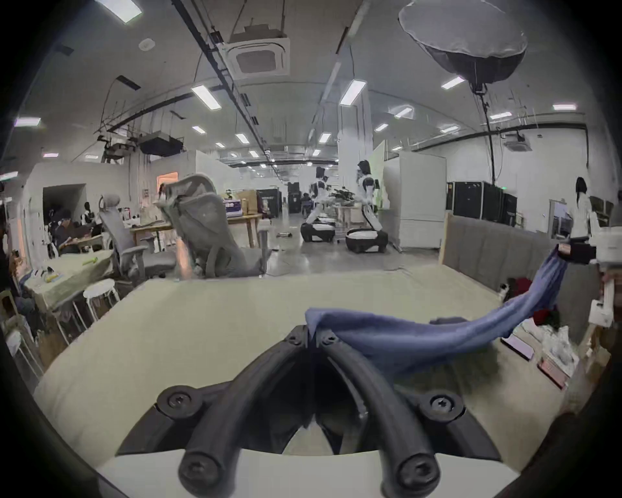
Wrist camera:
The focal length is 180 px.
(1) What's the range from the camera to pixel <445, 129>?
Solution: Estimated at 603.0 cm.
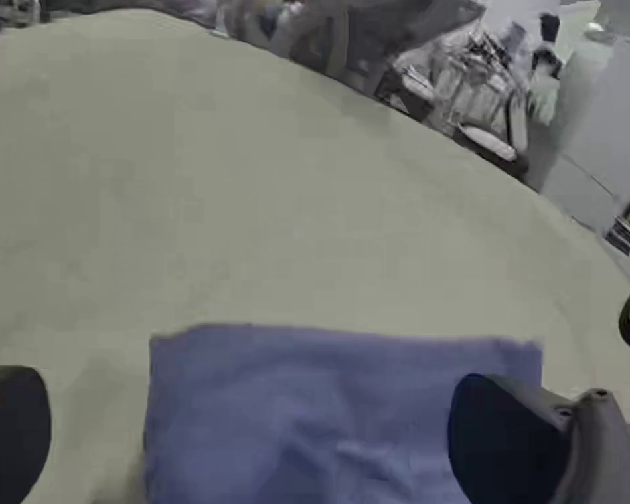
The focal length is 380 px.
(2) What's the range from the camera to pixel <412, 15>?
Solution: Estimated at 87.0 cm.
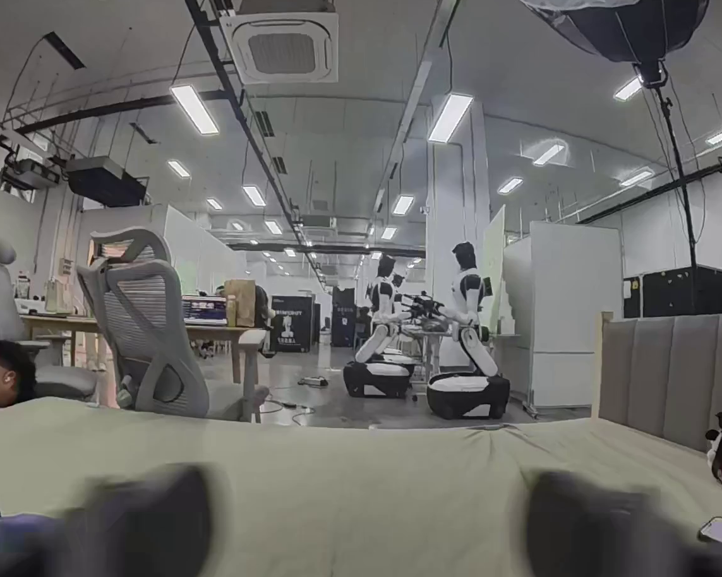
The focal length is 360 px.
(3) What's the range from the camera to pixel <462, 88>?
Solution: Estimated at 578.0 cm.
